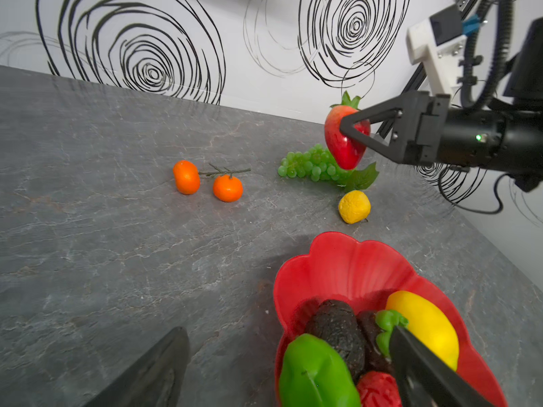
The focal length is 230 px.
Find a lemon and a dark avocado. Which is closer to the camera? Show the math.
Lemon: at (354, 207), depth ~ 38.9 cm
Dark avocado: at (331, 324), depth ~ 20.8 cm
Compare the depths: 20.8 < 38.9
Closer: dark avocado
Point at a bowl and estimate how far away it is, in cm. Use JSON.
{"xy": [354, 272], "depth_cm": 31.3}
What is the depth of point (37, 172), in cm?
26.5
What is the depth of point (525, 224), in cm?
57.0
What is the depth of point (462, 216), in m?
0.623
